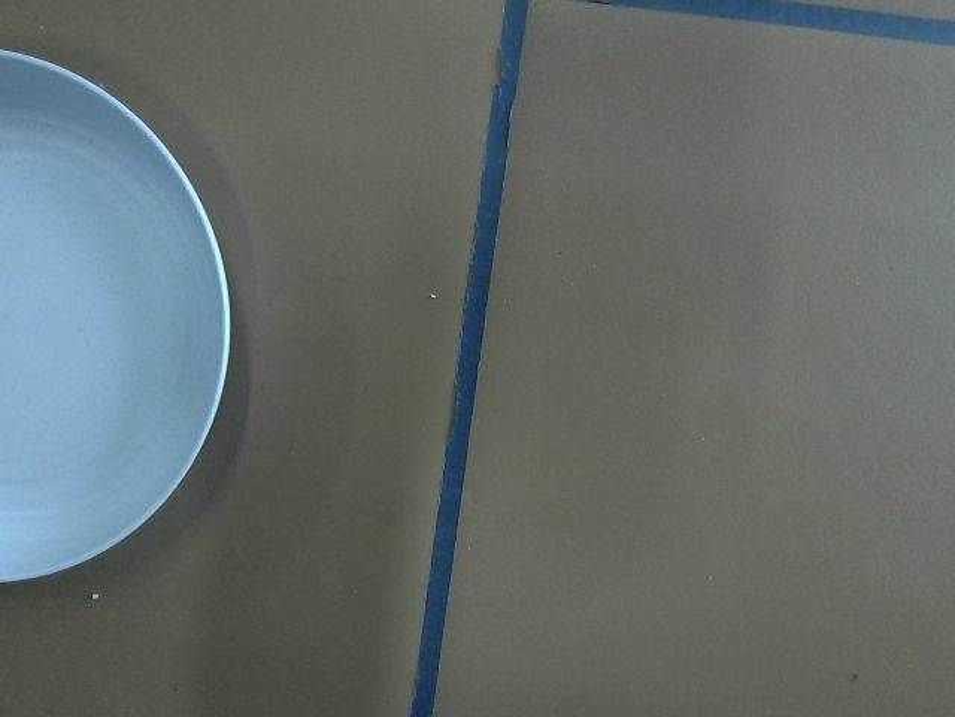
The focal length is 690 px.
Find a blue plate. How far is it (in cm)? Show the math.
Location: (91, 315)
Edge pixels: (116, 100), (116, 544)
Size in the image = 544 - 100 = 444 px
True size: about 18.8 cm
Distance from the camera = focal length * true size / size in the image = 690 * 18.8 / 444 = 29.2 cm
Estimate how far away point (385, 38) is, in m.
0.305
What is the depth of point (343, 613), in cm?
32.2
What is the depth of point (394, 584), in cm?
32.0
